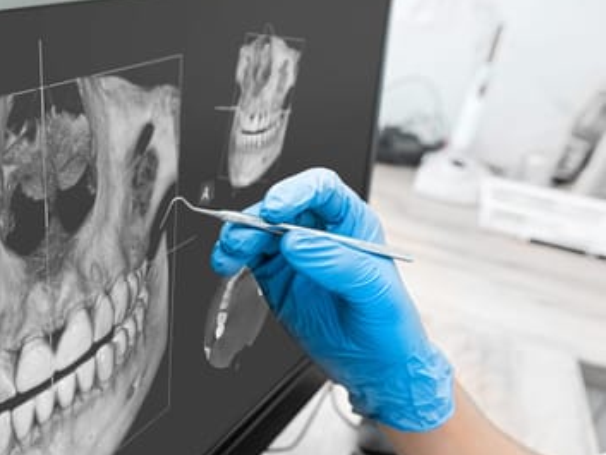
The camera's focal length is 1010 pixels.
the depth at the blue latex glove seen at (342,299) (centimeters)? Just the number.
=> 60.1
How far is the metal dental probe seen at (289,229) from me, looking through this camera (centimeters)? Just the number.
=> 53.2
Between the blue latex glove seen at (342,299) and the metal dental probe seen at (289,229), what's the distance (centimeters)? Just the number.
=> 8.9
